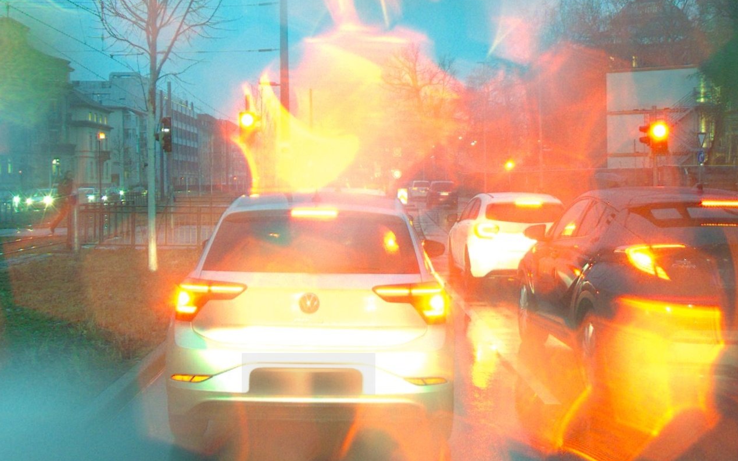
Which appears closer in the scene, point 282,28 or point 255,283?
point 255,283

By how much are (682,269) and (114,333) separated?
17.2 feet

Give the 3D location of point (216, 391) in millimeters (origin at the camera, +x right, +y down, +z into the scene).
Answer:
(-829, 831, 5147)

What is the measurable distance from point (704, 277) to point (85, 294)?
8361 millimetres

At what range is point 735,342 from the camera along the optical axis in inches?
238

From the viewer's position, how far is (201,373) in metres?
5.17

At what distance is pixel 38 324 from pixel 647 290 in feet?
20.1

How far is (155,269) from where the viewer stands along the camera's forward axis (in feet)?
47.7

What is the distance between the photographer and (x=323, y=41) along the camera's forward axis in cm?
3136

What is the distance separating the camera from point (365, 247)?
5.23 meters

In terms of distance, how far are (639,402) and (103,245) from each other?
1662 cm

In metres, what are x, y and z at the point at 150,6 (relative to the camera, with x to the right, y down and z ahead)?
(-3.27, -3.19, 13.94)

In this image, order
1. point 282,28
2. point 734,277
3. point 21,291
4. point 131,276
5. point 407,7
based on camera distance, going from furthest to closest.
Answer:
point 407,7
point 282,28
point 131,276
point 21,291
point 734,277

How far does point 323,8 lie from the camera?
3107cm

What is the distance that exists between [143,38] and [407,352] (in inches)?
416

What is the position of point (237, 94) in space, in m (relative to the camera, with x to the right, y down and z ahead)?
(-4.41, -4.34, 31.26)

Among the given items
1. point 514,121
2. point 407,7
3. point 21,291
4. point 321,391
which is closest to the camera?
point 321,391

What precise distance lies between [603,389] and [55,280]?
999 centimetres

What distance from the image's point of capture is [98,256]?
18.5m

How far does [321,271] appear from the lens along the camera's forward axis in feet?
17.0

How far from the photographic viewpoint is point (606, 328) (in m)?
6.51

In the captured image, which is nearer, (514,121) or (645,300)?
(645,300)
